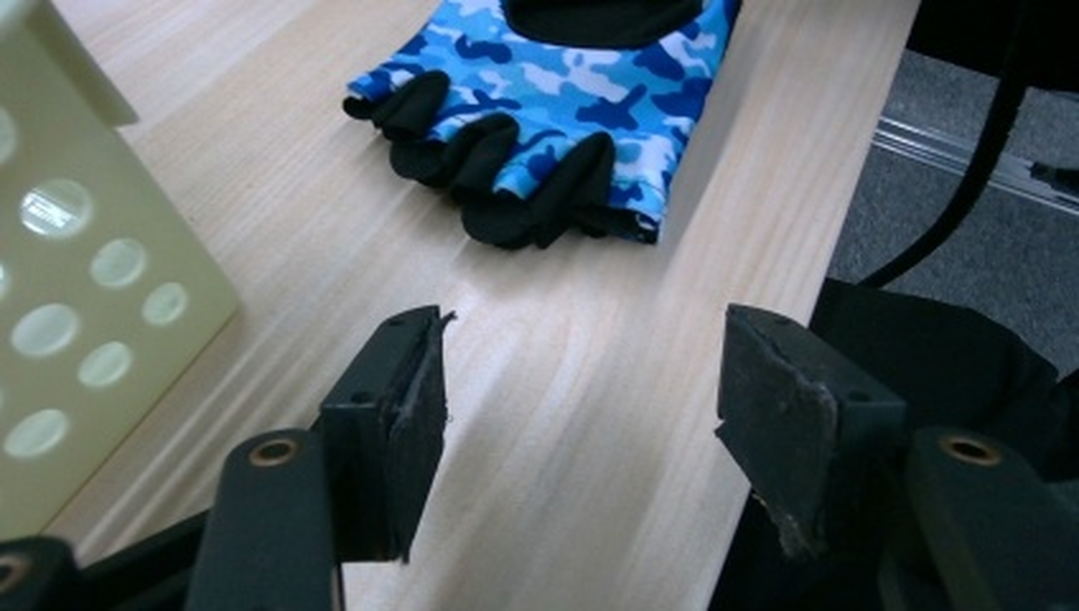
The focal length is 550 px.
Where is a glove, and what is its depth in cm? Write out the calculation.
Location: (533, 105)
Edges: (375, 124), (693, 124)
Size in the image = 693 - 375 = 318 px
True size ~ 8.9 cm
Depth = focal length * true size / size in the image = 550 * 8.9 / 318 = 15.4 cm
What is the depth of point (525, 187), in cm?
14.0
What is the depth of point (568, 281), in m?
0.143
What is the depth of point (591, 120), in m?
0.153
